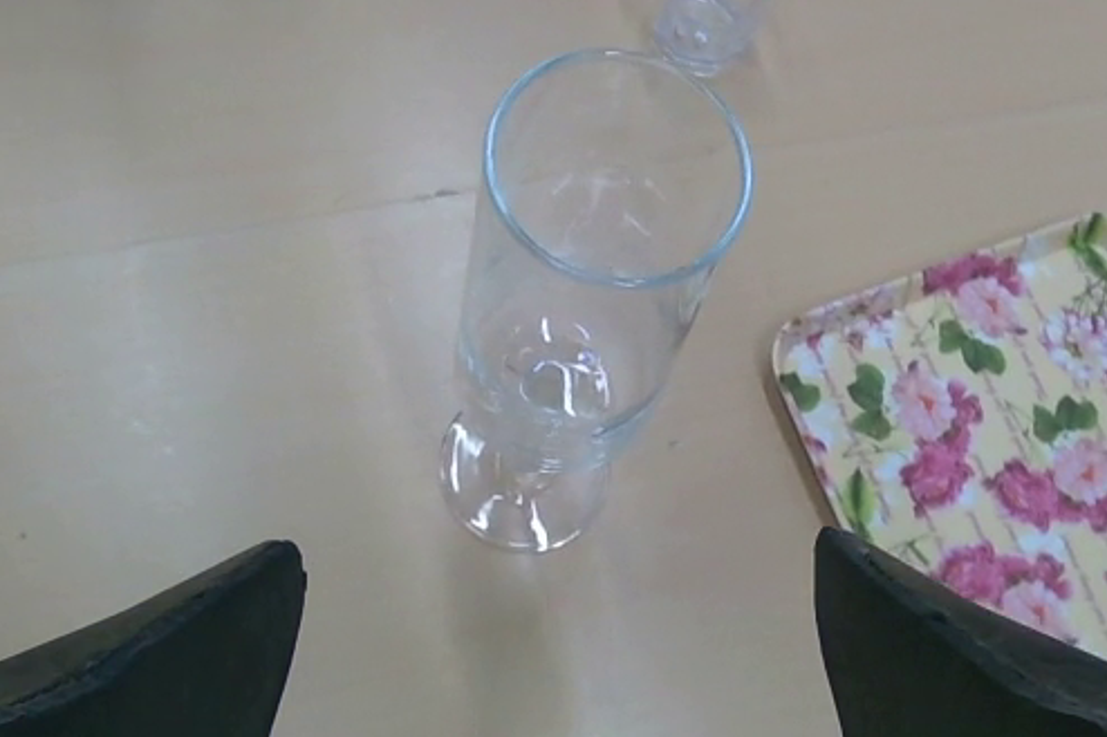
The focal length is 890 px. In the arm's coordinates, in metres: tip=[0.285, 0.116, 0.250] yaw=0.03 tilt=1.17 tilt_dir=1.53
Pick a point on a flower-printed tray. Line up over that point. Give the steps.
Flower-printed tray: pixel (1018, 420)
Spot straight below the gripper: (488, 647)
Error right in the picture ≈ 0.245 m
Error up in the picture ≈ 0.104 m
Picture right, in the arm's axes = (cos(yaw), sin(yaw)) = (cos(0.03), sin(0.03)) = (1.000, 0.030)
Picture up, in the arm's axes = (-sin(yaw), cos(yaw)) = (-0.030, 1.000)
Move = error right * picture right + error up * picture up = 0.245 * (1.000, 0.030) + 0.104 * (-0.030, 1.000) = (0.242, 0.111) m
Goal = tip + move = (0.285, 0.116) + (0.242, 0.111) = (0.527, 0.227) m
Distance to move = sqrt(0.242^2 + 0.111^2) = 0.266 m
Lined up before the move (within 0.02 m)? 0.266 >= 0.02, so no
